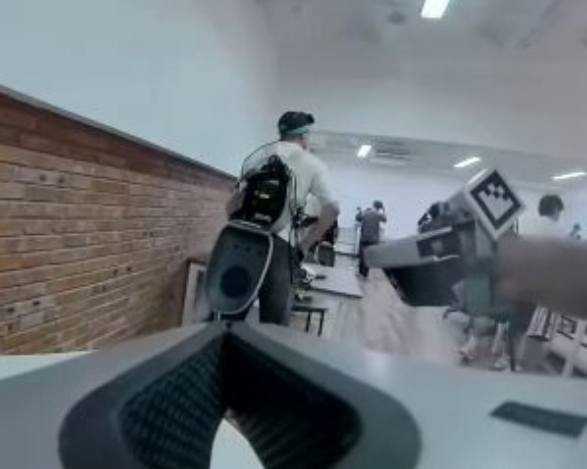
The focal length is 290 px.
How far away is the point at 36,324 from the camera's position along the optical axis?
83.6 centimetres

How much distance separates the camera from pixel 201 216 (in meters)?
2.181

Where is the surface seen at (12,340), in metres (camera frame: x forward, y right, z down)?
(0.736, -0.935, 0.426)

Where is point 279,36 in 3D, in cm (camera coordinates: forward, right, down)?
(288.7, -6.4, -220.9)

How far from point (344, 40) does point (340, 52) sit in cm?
14.4

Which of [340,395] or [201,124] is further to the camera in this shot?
[201,124]

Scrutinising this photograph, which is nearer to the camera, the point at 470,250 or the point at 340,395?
the point at 340,395

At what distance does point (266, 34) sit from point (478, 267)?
3116 millimetres

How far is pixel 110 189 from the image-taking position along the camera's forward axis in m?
1.137

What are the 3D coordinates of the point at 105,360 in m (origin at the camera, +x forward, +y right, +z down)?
(0.078, -0.055, 0.041)

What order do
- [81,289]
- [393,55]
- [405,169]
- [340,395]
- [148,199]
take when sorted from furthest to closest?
[405,169]
[393,55]
[148,199]
[81,289]
[340,395]

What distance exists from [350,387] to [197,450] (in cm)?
5.8

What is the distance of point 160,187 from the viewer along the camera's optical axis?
1.540 meters

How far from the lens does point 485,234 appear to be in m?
0.321

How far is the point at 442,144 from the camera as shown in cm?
326.7

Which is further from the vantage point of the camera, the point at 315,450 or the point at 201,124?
the point at 201,124

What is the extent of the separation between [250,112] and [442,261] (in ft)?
8.224

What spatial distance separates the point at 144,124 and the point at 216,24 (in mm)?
1017

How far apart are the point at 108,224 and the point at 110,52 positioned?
0.760 m

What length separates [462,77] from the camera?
300.1cm

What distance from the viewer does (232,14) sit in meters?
1.758

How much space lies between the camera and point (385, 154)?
5.471 meters

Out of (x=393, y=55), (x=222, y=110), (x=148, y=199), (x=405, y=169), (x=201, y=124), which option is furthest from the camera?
(x=405, y=169)
